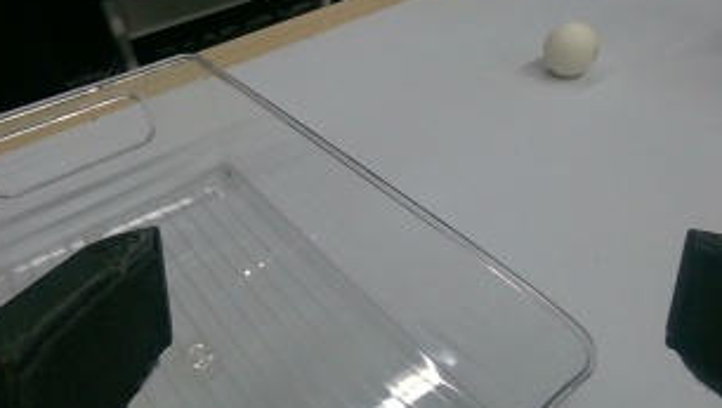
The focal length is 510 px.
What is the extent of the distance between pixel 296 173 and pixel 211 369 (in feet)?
0.343

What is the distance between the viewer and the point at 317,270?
0.264 m

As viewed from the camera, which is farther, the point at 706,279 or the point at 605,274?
the point at 605,274

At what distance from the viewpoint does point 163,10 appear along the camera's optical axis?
65.71 inches

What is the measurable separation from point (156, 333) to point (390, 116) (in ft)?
1.014

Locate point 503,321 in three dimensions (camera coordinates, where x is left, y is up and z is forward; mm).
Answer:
(-49, -40, 173)

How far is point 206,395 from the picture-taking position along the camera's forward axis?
8.46 inches

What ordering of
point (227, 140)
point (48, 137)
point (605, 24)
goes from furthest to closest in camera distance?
point (605, 24)
point (48, 137)
point (227, 140)

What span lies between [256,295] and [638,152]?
0.827 feet

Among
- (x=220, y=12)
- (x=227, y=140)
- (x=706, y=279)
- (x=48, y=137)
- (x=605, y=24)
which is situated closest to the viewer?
(x=706, y=279)

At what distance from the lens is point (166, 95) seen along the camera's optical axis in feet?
0.965

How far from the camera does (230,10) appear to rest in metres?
2.169

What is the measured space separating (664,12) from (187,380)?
20.37 inches

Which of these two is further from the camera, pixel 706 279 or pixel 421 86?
pixel 421 86

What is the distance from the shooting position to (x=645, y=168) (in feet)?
1.012

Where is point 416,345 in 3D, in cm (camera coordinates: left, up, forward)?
(-2.5, -6.3, 22.7)

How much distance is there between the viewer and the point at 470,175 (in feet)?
1.036

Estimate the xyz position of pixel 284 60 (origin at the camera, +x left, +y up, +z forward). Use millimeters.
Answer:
(68, 128, 457)

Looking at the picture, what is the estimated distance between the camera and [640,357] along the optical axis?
214 millimetres

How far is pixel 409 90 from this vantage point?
1.316 ft

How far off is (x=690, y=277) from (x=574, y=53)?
34.2 centimetres

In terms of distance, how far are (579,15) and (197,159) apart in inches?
15.07

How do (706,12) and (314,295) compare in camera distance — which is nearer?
(314,295)
